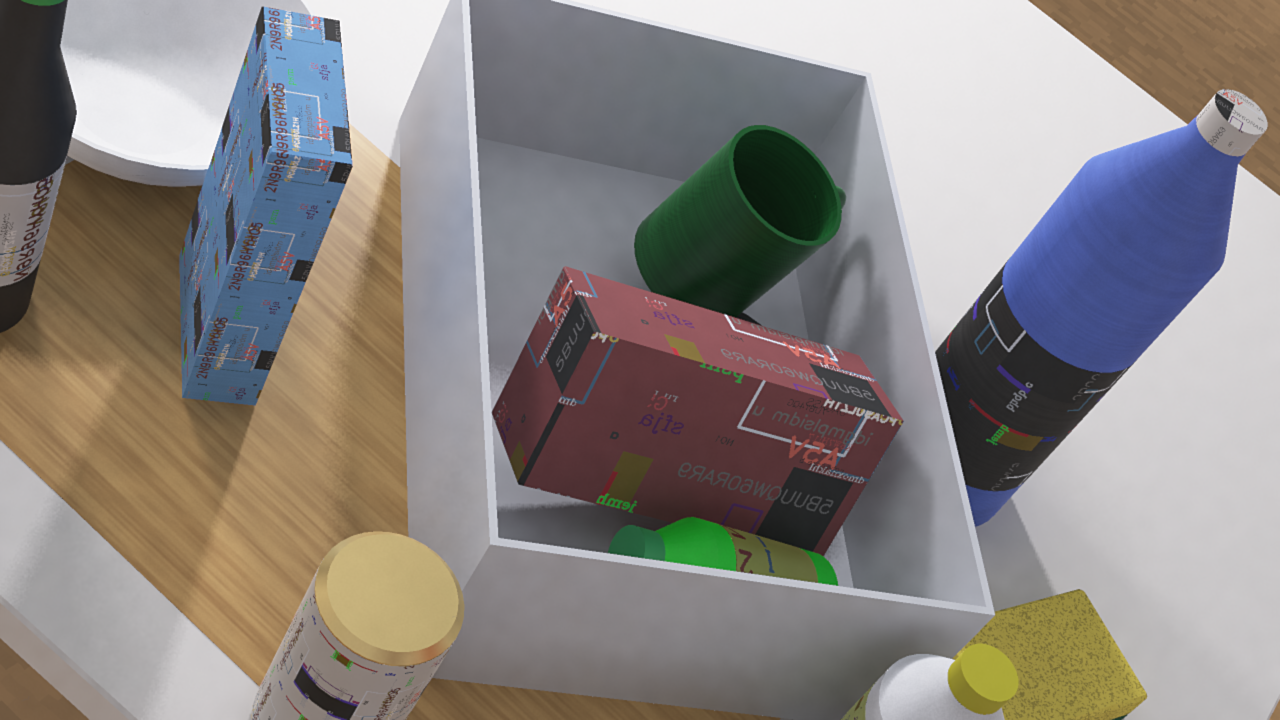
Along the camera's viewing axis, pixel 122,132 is 43.8 inches out.
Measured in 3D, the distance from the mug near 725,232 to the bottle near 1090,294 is 7.9 inches.
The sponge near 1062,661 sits 43.6 inches from the camera.
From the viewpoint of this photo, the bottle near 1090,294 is 40.6 inches away.
